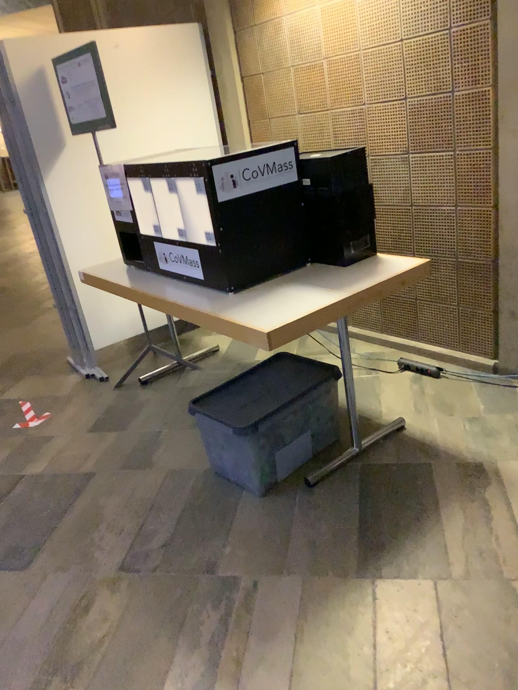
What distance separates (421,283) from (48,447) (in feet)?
6.75

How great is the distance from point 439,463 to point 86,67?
2.48 meters

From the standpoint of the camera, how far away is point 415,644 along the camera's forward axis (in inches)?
61.0

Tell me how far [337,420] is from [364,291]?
655mm

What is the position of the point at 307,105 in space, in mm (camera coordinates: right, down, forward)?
(274, -1281, 3146)

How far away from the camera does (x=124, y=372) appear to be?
354cm

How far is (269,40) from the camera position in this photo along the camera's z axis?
10.5ft

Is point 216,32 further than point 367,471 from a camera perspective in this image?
Yes

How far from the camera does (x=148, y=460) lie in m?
2.59

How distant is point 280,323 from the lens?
1.88 metres

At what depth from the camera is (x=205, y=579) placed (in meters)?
1.88

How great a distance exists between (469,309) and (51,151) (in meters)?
2.43

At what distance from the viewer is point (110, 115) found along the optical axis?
9.92 ft

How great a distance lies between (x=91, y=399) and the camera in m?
3.29

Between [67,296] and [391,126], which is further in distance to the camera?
[67,296]

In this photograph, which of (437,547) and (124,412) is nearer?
(437,547)

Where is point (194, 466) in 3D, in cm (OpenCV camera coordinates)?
(-28, 56, 250)

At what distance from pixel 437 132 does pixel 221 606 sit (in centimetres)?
218

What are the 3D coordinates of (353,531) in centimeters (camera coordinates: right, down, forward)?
(33, 67, 197)

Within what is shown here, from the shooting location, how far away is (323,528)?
201 centimetres

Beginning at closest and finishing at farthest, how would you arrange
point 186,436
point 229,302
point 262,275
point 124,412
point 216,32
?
point 229,302 → point 262,275 → point 186,436 → point 124,412 → point 216,32

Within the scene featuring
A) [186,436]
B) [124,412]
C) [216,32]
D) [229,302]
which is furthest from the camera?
[216,32]

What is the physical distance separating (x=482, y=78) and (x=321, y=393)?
4.83 ft
